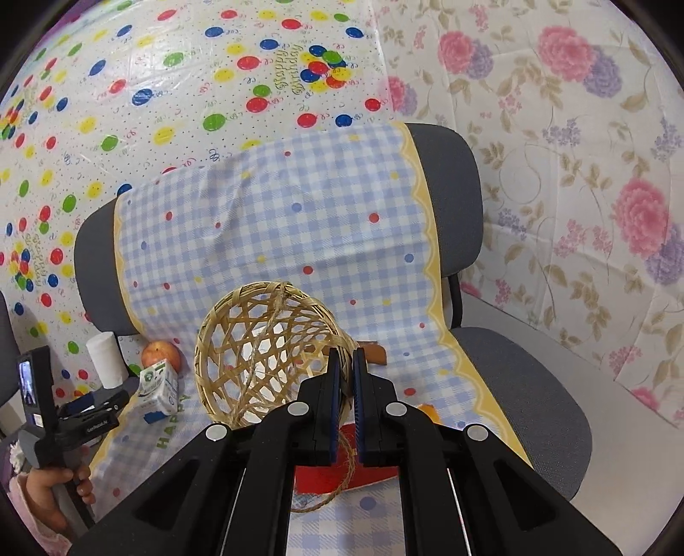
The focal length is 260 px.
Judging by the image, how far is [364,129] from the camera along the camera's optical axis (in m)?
0.380

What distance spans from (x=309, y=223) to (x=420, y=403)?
29.6 cm

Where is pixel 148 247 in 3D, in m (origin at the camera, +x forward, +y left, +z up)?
(0.357, 0.340, 0.076)

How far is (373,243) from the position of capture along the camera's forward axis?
0.397 meters

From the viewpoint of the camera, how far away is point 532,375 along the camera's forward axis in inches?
10.81

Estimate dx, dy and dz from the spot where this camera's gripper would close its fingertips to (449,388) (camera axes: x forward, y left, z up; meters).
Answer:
(0.174, -0.133, -0.088)

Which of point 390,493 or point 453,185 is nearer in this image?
point 390,493

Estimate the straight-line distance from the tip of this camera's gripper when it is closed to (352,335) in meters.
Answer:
0.320

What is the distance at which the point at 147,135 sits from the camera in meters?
0.389

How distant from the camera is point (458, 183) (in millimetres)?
380

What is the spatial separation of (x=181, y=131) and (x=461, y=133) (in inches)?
24.28

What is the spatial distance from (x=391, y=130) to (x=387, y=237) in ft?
0.614

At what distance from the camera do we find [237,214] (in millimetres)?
370

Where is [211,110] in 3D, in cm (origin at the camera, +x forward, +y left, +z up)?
(43.5, 30.3, 40.9)

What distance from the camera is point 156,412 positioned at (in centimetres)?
29.3

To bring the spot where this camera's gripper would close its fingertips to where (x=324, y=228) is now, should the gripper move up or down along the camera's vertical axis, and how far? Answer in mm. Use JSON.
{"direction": "up", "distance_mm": 131}

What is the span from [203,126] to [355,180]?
15.56 inches

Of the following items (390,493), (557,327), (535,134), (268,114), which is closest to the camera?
(390,493)

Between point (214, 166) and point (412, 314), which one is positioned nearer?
point (214, 166)

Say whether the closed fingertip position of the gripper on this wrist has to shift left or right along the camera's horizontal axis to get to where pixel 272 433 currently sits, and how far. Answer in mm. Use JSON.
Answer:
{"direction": "left", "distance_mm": 21}

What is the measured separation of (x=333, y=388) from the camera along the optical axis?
8.7cm

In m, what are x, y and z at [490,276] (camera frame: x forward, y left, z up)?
(0.523, -0.324, 0.032)

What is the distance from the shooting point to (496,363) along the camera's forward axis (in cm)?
31.7

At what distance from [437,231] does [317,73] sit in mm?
507

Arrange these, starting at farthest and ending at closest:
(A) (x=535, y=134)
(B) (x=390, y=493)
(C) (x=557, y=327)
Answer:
(C) (x=557, y=327) > (A) (x=535, y=134) > (B) (x=390, y=493)

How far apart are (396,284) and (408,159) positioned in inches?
8.13
